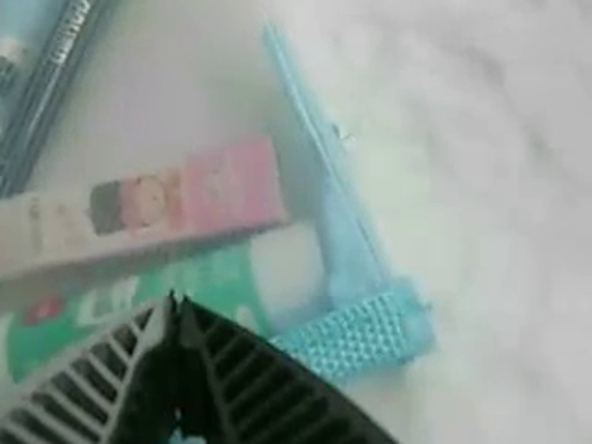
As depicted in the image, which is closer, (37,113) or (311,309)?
(311,309)

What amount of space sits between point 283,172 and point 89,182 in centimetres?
4.2

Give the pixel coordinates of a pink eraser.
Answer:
[139,209]

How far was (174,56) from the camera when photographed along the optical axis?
185 millimetres

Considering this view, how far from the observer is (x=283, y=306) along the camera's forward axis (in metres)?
0.147

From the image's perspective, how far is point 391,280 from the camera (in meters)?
0.159

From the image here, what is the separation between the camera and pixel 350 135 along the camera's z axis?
6.63 inches

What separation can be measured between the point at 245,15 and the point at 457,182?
0.060 metres

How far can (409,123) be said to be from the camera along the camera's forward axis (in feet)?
0.545

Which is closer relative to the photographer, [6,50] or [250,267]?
[250,267]

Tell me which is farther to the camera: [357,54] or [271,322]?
[357,54]

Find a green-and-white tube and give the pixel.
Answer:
[241, 269]

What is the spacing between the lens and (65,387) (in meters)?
0.106

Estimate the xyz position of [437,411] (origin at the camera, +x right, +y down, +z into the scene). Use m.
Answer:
(0.024, 0.033, 0.152)

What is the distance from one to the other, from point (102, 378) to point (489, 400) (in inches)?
2.88

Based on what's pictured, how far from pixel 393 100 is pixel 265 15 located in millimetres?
36

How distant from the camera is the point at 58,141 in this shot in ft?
0.599

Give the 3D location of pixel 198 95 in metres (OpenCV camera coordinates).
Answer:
(-0.021, -0.028, 0.181)

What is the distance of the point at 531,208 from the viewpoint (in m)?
0.157
